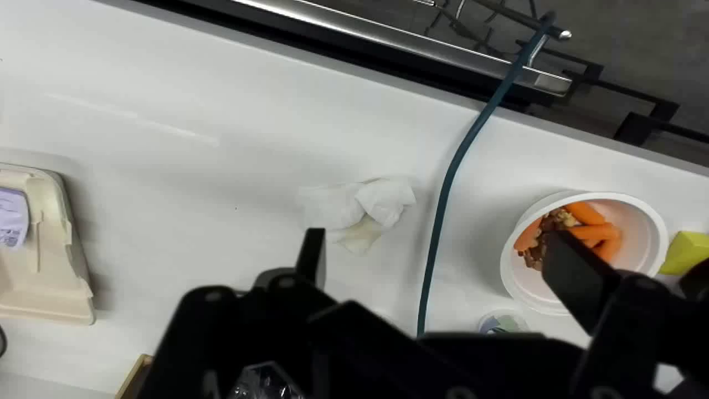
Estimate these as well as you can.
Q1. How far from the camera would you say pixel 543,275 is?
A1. ~162 millimeters.

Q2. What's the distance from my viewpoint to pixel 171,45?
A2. ~367 millimeters.

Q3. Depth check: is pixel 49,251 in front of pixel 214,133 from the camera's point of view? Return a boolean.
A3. False

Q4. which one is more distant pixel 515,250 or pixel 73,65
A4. Pixel 515,250.

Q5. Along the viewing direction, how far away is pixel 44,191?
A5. ~444 millimeters.

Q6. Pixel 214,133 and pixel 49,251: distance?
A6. ~276 millimeters.

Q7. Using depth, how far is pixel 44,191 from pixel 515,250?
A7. ~521 millimeters.

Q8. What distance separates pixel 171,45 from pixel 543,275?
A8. ~360 millimeters.

